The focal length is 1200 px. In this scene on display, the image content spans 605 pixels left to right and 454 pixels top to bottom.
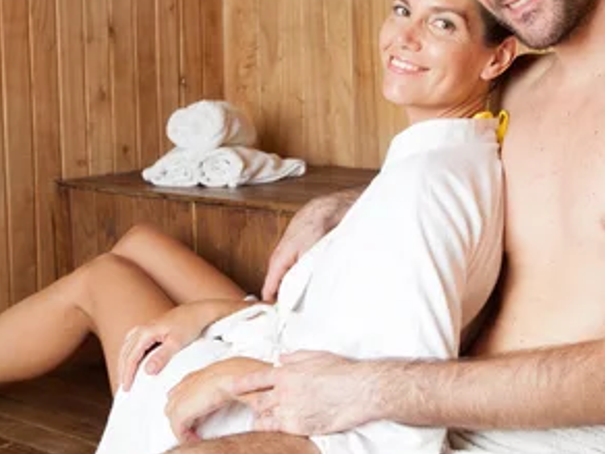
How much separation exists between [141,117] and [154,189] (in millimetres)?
385

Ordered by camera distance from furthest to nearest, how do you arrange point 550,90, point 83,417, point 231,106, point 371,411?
point 231,106
point 83,417
point 550,90
point 371,411

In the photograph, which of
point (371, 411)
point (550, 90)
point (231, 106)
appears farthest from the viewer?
point (231, 106)

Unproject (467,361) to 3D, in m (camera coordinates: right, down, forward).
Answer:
(0.20, 0.16, 1.46)

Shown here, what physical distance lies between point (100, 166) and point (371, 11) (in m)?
0.80

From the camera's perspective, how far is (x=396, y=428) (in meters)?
1.49

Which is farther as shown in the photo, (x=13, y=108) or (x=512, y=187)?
(x=13, y=108)

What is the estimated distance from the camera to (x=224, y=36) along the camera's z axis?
332cm

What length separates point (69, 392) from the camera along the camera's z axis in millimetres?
2643

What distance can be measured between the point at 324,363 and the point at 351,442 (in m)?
0.10

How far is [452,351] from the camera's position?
4.95 ft

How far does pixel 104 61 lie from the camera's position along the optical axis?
2.97m

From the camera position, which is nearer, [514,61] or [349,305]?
[349,305]

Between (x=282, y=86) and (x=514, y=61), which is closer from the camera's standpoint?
(x=514, y=61)

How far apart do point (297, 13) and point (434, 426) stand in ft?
6.29

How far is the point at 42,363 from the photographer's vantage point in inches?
93.7

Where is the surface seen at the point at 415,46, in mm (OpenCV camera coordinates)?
(167, -267, 1760)

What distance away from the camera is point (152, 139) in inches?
123

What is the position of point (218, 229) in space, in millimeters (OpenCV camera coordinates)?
(-183, 4, 2616)

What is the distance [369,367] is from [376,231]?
0.62 feet

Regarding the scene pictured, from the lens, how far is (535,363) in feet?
4.73

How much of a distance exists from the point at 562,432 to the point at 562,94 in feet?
1.65

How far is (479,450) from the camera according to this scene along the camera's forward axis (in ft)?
4.97
